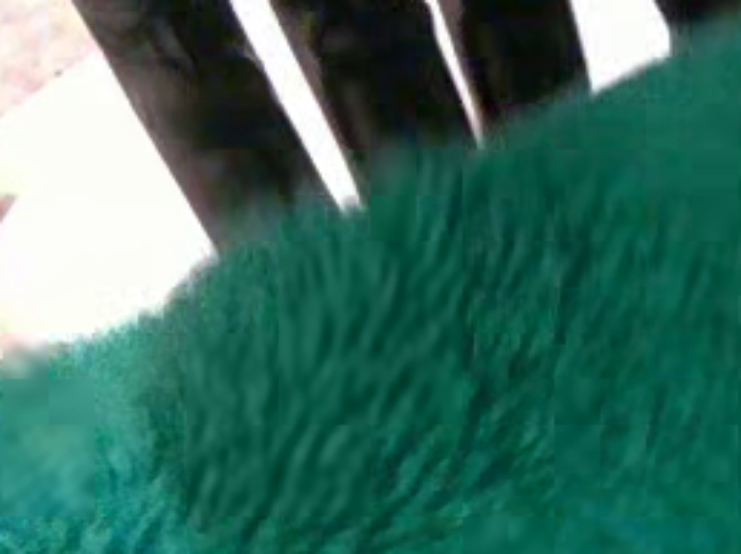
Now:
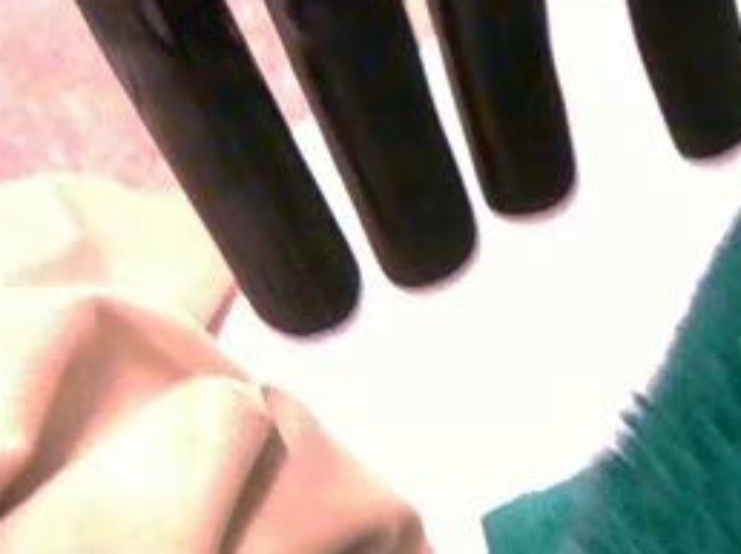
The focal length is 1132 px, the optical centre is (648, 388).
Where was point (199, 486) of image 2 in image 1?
out of view
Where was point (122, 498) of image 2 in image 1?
out of view
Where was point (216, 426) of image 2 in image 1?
out of view
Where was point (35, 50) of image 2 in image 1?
out of view
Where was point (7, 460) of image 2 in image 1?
out of view
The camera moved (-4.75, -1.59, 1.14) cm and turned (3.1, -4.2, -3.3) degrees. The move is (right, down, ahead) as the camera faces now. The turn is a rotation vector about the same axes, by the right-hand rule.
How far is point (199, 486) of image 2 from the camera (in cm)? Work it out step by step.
In image 1: out of view, so can't triangulate
Depth by eye ≈ 19.7 cm
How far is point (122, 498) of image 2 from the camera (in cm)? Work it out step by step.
In image 1: out of view, so can't triangulate
Depth by eye ≈ 19.7 cm
